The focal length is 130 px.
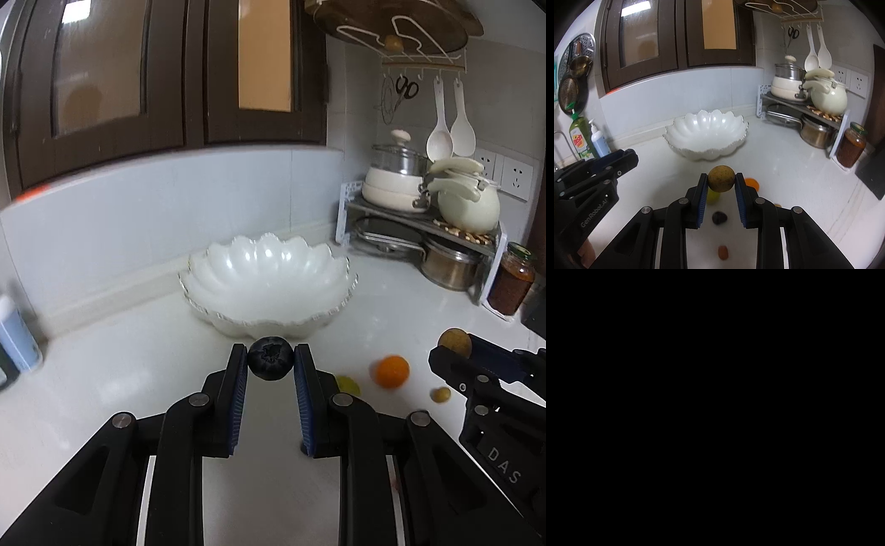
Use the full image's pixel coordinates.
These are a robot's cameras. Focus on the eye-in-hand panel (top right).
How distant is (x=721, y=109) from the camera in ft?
1.897

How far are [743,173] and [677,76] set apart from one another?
420 mm

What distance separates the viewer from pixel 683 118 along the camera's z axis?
1.627ft

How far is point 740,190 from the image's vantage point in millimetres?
90

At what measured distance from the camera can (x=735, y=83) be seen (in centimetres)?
53.5

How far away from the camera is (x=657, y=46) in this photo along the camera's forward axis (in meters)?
0.380

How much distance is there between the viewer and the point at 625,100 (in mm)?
382

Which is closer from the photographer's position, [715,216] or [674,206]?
[674,206]

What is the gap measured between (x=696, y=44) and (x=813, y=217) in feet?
2.346

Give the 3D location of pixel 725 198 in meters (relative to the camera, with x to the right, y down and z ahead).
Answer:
(0.010, 0.126, 0.265)

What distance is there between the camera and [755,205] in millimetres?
72

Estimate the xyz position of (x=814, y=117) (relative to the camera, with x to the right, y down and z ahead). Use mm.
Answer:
(341, -92, 373)

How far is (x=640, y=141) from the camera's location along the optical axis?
478 mm

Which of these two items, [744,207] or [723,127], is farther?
[723,127]

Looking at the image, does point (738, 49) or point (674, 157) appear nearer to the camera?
point (674, 157)

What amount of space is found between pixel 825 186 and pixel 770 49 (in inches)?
25.31

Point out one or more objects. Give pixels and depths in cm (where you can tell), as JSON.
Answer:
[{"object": "round brownish-yellow fruit", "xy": [721, 178], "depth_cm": 11.0}, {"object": "dark plum", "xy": [719, 217], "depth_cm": 20.7}, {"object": "jar", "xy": [851, 145]}, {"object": "bowl", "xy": [706, 136], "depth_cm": 47.4}, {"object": "cream kettle", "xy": [827, 97]}, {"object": "reddish oval fruit", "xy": [723, 252]}]

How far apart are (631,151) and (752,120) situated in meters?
0.547
